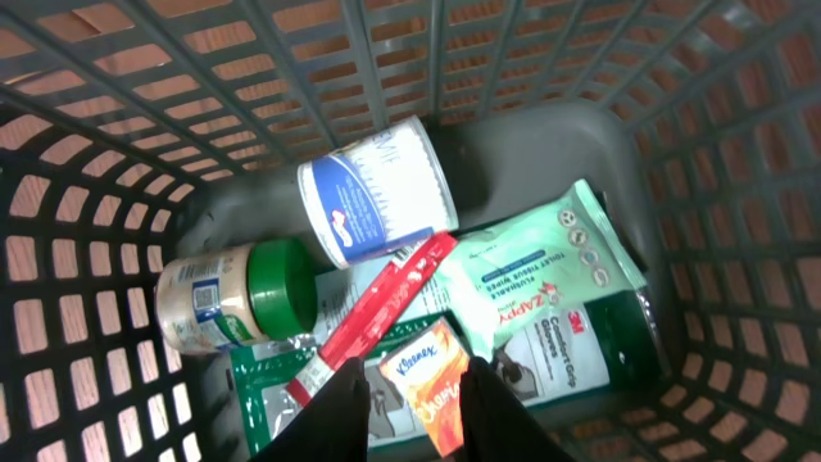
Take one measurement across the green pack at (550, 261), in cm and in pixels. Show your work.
Actual size ≈ 13.2 cm
Opposite edges: (451, 309), (613, 232)
Size in the image = √((613 - 451)² + (309 - 232)²) = 179 px
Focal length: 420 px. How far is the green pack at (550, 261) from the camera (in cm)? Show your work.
Distance from the camera = focal length · actual size / size in the image = 420 · 13.2 / 179 = 31.0 cm
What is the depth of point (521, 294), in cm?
27.9
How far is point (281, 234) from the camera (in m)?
0.319
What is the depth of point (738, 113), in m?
0.220
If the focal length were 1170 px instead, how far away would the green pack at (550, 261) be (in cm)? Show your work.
Distance from the camera = focal length · actual size / size in the image = 1170 · 13.2 / 179 = 86.3 cm
